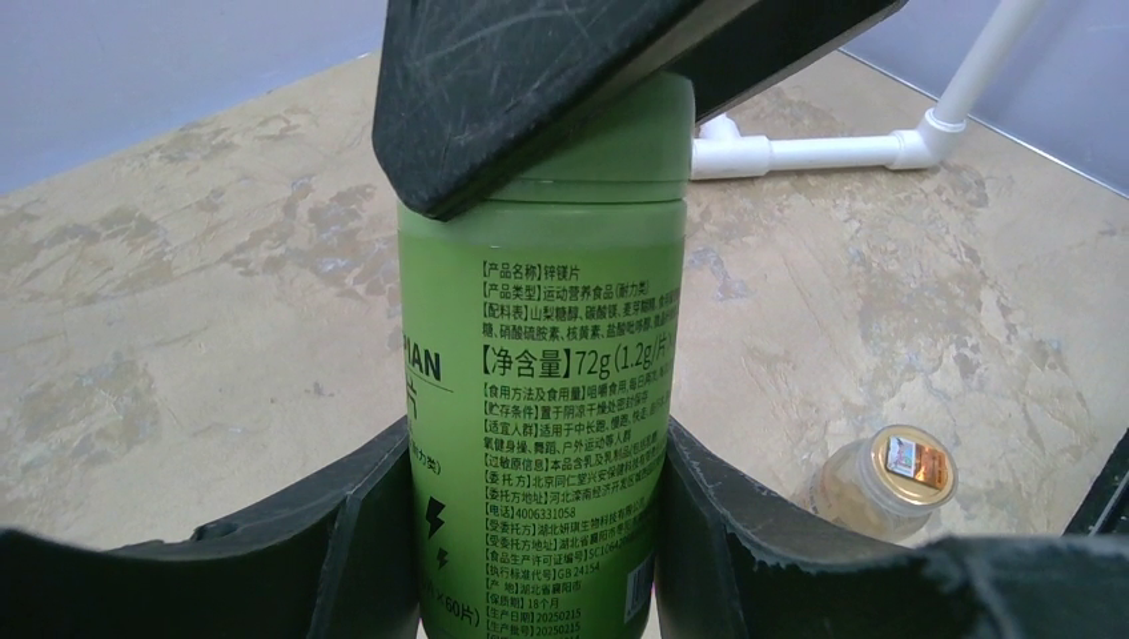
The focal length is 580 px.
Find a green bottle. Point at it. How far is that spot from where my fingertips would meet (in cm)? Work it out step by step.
Where the fingertips would meet: at (543, 417), depth ≈ 14.8 cm
Green bottle: at (542, 278), depth ≈ 7.5 cm
Forward = object depth - fingertip depth = 7.5 - 14.8 = -7.3 cm
Right of the fingertips ≈ 0.3 cm
Down from the fingertips ≈ -3.0 cm
Distance = √(forward² + right² + down²) = √((-7.3)² + 0.3² + (-3.0)²) = 7.9 cm
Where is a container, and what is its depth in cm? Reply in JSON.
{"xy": [883, 482], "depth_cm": 25.6}
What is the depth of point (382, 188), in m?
0.487
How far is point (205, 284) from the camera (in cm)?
42.3
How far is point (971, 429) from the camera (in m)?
0.375
